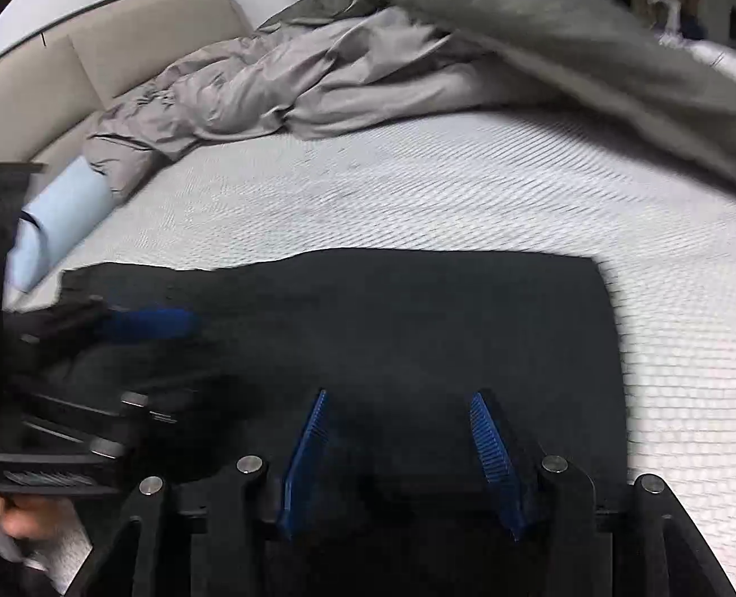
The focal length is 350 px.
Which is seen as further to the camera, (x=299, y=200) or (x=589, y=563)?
(x=299, y=200)

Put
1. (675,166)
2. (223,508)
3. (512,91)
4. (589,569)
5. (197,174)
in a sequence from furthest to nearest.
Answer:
(197,174)
(512,91)
(675,166)
(223,508)
(589,569)

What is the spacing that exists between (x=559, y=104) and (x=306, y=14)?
78.2 centimetres

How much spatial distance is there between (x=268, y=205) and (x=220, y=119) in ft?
1.383

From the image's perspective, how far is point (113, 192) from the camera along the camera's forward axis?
26.11 inches

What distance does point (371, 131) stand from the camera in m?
0.535

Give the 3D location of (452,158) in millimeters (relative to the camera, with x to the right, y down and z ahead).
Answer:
(108, -184, 420)

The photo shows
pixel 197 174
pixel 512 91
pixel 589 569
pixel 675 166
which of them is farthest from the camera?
pixel 197 174

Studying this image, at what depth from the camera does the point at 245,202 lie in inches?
18.69

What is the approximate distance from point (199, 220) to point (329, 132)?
27.3 cm

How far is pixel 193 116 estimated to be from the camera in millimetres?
694

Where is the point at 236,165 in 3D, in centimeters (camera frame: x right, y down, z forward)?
(-24.9, -24.9, 58.9)

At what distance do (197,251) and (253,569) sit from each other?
0.436m

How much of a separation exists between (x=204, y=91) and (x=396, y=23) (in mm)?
503

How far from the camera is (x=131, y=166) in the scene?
2.204ft

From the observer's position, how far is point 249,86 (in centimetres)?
61.1

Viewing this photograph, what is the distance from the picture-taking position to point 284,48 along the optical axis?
0.585 m

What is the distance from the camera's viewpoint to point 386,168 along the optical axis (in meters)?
0.436

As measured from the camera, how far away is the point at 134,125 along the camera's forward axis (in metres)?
0.677

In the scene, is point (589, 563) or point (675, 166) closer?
point (589, 563)

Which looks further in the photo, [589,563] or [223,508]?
[223,508]

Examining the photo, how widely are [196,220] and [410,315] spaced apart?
41.3 cm

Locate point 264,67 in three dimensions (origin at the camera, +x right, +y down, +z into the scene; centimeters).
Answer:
(-22.8, -48.7, 59.6)
